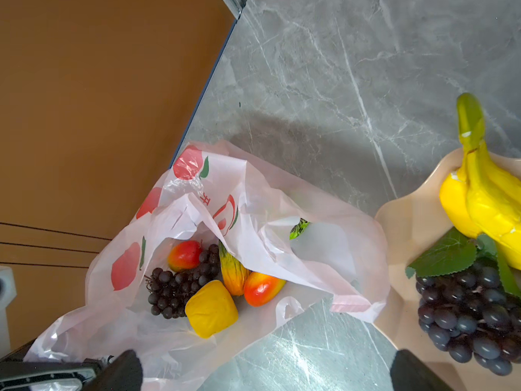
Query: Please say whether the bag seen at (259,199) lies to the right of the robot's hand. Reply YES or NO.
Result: NO
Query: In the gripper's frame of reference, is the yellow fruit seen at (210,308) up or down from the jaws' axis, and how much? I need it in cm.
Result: Shift 19.5cm down.
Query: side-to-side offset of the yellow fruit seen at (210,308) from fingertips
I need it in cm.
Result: Around 9.1cm left.
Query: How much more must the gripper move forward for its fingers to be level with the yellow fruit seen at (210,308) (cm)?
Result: Estimated 22.4cm.
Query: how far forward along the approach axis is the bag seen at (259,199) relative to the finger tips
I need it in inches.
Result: 7.2in.
